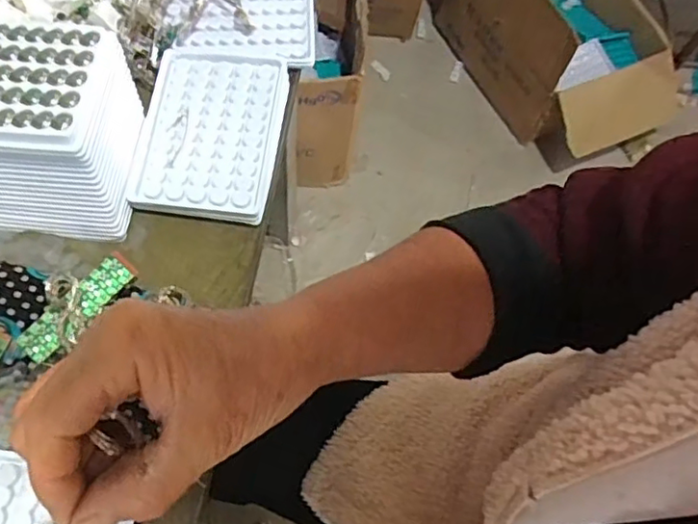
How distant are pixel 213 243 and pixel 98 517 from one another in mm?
238

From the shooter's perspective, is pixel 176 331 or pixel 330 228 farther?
pixel 330 228

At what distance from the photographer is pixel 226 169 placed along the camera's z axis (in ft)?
1.389

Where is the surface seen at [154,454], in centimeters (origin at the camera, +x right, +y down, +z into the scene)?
(-6.9, 6.8, 20.9)

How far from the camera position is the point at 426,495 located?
45.7 cm

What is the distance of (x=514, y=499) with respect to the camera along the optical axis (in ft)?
0.882

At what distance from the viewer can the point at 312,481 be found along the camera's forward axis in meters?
0.512

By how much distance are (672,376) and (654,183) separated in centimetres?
11.9

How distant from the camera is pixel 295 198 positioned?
4.011 feet

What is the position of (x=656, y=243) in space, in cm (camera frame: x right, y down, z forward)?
(14.0, -0.9, 30.1)

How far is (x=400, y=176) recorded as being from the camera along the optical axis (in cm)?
129.3

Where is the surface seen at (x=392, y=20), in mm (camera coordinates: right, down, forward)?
(93, -551, 1416)

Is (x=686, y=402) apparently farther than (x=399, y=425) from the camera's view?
No

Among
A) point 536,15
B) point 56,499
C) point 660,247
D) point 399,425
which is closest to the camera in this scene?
point 56,499

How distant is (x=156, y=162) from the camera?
0.423 metres

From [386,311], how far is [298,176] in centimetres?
96.5

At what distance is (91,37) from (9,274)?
16.6 cm

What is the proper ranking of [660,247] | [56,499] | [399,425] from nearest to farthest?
[56,499] → [660,247] → [399,425]

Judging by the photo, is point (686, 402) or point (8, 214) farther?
point (8, 214)

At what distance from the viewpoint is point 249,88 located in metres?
0.447

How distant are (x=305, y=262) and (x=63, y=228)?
78.9 cm

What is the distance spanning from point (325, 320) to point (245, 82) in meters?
0.255

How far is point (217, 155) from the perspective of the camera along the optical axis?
1.402 feet
